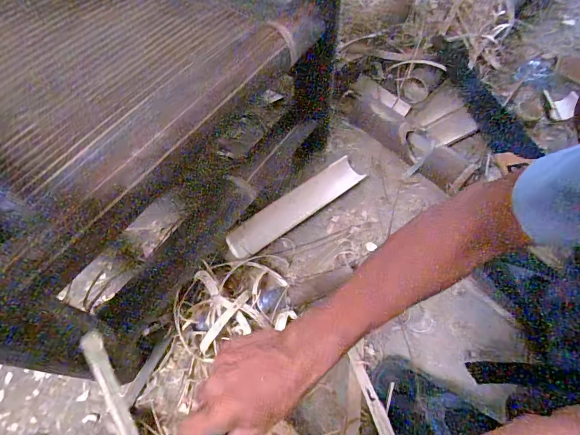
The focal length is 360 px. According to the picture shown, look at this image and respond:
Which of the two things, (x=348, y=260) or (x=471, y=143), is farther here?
(x=471, y=143)

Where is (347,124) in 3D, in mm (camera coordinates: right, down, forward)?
(139, -225, 853)

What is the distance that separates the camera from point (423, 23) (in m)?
0.807

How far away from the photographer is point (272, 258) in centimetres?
67.4

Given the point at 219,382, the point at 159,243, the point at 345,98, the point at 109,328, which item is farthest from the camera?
the point at 345,98

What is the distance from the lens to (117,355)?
1.907 ft

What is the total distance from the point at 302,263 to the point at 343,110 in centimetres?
40.2

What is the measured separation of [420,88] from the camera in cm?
84.1

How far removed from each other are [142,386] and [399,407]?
404mm

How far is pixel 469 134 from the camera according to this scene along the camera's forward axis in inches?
32.36

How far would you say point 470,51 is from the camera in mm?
823

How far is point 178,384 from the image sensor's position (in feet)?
1.916

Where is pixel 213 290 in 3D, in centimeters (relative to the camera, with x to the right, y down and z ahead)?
(-13.0, 12.4, 61.5)

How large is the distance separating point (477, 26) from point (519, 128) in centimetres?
25.3

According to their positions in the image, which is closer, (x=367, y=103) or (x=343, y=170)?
(x=343, y=170)

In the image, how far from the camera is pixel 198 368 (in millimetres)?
585

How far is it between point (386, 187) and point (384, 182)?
1.3cm

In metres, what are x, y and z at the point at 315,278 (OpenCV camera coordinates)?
(0.047, 0.112, 0.662)

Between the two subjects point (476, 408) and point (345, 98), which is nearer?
point (476, 408)

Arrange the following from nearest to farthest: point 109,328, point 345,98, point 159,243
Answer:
point 109,328
point 159,243
point 345,98

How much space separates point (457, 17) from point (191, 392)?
36.59 inches

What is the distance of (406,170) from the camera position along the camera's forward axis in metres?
0.784
